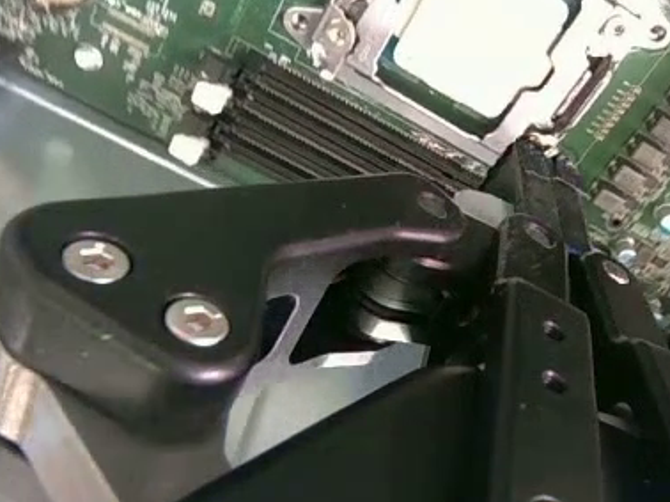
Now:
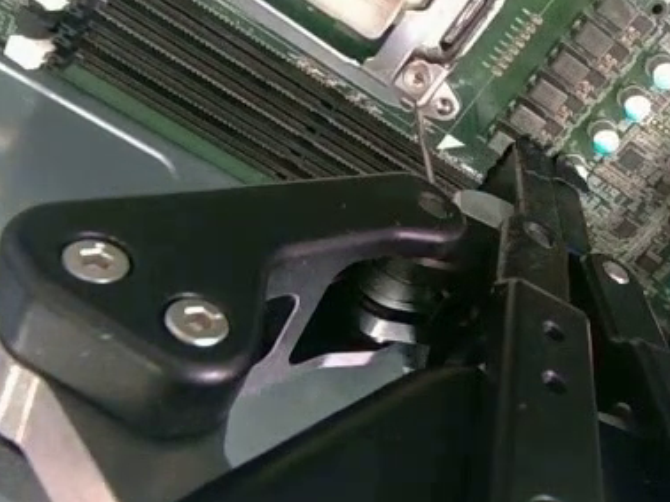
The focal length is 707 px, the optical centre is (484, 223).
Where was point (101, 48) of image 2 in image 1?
[246, 138]
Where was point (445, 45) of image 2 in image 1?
[556, 118]
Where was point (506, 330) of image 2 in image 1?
on the gripper
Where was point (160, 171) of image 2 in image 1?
hidden
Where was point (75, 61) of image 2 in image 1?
[223, 151]
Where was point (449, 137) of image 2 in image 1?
hidden
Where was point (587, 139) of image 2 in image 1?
out of view
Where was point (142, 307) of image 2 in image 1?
on the gripper
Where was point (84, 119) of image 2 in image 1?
hidden
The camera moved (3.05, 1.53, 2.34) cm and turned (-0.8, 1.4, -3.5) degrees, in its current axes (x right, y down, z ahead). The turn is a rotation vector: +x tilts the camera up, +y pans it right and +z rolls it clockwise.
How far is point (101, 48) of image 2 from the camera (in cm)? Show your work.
Same point in image 1: (246, 138)
Lens distortion: small
Without the rotation = (246, 138) rotated by (0.8, -1.4, 3.5) degrees = (232, 112)
Disparity in x = 232 - 101 = 131 px
Pixels from centre = 232 - 484 = -252 px
Depth = (focal length × move right - pixels from centre × move ahead) / disparity = (707 × 3.05 - (-252) × 2.34) / 131 = (2156.35 - (-589.68)) / 131 = 2746.03 / 131 = 21.0 cm
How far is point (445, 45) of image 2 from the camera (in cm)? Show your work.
Same point in image 1: (556, 118)
Lens distortion: small
Without the rotation = (556, 118) rotated by (0.8, -1.4, 3.5) degrees = (545, 112)
Disparity in x = 545 - 445 = 100 px
Pixels from centre = 545 - 484 = 61 px
Depth = (focal length × move right - pixels from centre × move ahead) / disparity = (707 × 3.05 - 61 × 2.34) / 100 = (2156.35 - 142.74) / 100 = 2013.61 / 100 = 20.1 cm
